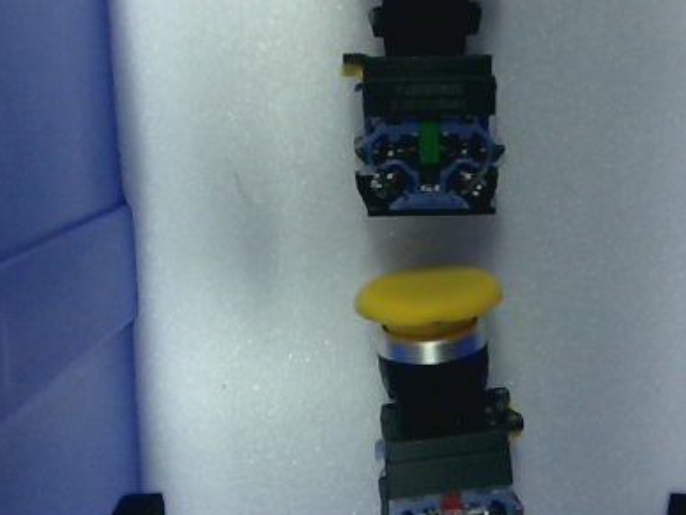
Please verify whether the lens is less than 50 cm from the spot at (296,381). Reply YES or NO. YES
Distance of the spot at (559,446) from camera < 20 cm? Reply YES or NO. NO
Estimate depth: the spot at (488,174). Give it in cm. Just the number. 20.3
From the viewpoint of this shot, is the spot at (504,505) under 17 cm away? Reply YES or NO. NO
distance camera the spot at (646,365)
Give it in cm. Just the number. 23.9
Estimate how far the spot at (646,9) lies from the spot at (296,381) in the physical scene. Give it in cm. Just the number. 14.4
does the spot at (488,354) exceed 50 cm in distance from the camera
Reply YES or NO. NO
